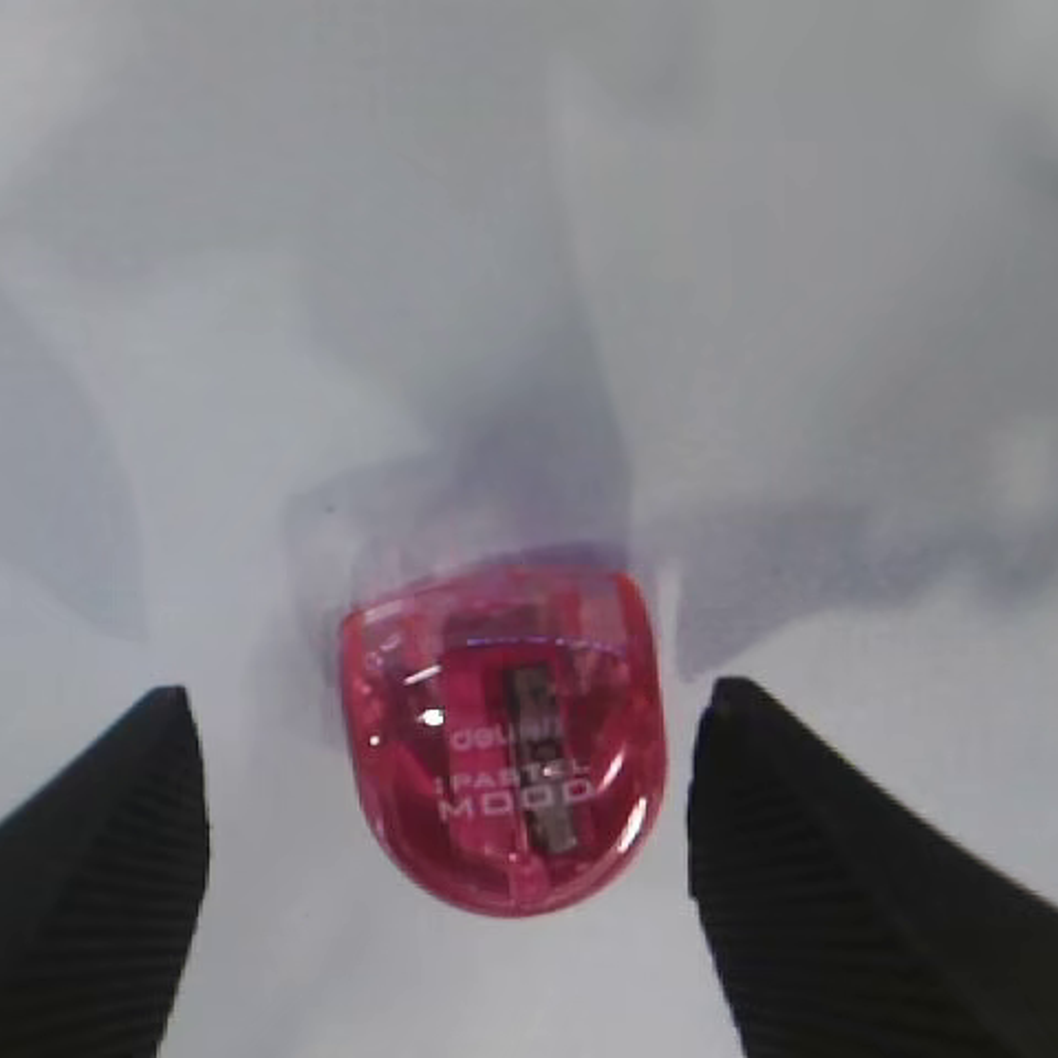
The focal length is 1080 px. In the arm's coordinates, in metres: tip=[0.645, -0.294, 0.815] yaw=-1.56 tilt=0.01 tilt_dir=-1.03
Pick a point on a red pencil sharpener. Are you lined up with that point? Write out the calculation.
Red pencil sharpener: pixel (501, 739)
Going straight down, the gripper lands at: (443, 706)
Gap right in the image ≈ 0.007 m
Gap up in the image ≈ -0.003 m
Image right, in the arm's axes = (cos(yaw), sin(yaw)) = (cos(-1.56), sin(-1.56)) = (0.011, -1.000)
Image up, in the arm's axes = (-sin(yaw), cos(yaw)) = (1.000, 0.011)
Move = gap right * image right + gap up * image up = 0.007 * (0.011, -1.000) + (-0.003) * (1.000, 0.011) = (-0.003, -0.007) m
New position = tip + move = (0.645, -0.294) + (-0.003, -0.007) = (0.642, -0.301) m
Length of the move = sqrt((-0.003)^2 + (-0.007)^2) = 0.008 m
Lined up (within 0.02 m)? 0.008 < 0.02, so yes
